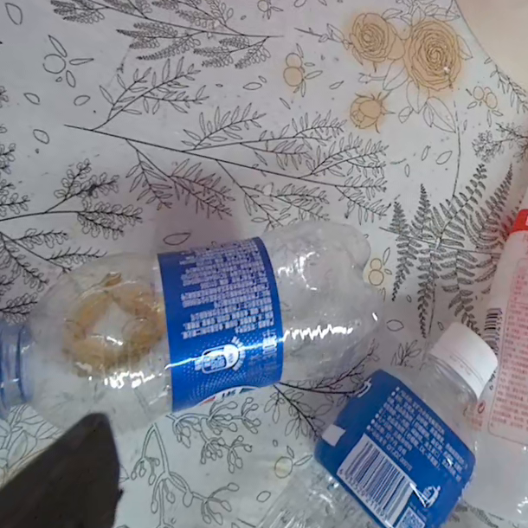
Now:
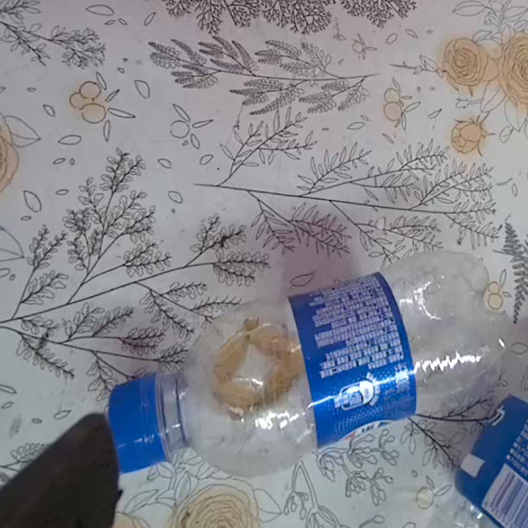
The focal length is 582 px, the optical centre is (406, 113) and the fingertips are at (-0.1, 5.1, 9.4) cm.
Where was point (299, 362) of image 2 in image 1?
[162, 322]
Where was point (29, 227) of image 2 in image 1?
out of view
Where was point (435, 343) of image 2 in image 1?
[309, 312]
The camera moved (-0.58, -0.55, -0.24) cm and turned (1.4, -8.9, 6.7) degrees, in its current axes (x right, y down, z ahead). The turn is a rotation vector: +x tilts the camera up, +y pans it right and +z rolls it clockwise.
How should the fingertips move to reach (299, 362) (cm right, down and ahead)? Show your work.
Same point in image 1: (162, 322)
Lens distortion: small, but non-square pixels can throw off triangulation
Depth by eye ≈ 22.2 cm
Right of the camera ≈ -4.0 cm
Down from the camera ≈ 8.8 cm
Offset = (right, down, depth) - fingertips = (-4.0, 8.8, 22.2) - (-0.1, 5.1, 9.4) = (-3.9, 3.7, 12.8) cm
Between the fingers? no
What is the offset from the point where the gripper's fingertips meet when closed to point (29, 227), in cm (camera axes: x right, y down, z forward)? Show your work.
Same point in image 1: out of view, so can't triangulate
Depth by eye ≈ 24.5 cm
Right of the camera ≈ -15.8 cm
Down from the camera ≈ 4.4 cm
Offset = (right, down, depth) - fingertips = (-15.8, 4.4, 24.5) - (-0.1, 5.1, 9.4) = (-15.7, -0.7, 15.1) cm
Between the fingers? no
